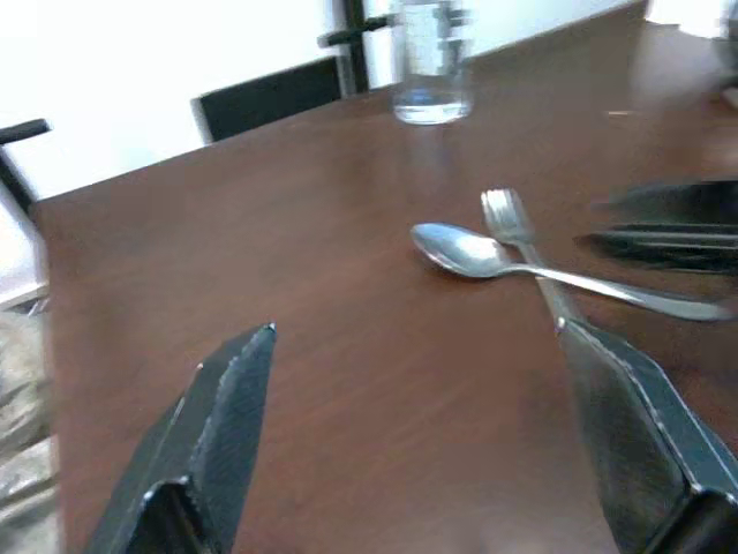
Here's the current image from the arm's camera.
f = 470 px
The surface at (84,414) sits 0.269 meters from the camera.
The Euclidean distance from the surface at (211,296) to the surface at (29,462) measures 0.445 meters.
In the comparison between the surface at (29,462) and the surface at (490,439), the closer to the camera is the surface at (490,439).
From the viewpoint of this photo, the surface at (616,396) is 0.082 meters away.
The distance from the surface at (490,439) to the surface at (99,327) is 0.272 meters.
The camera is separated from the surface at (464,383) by 0.255 meters.
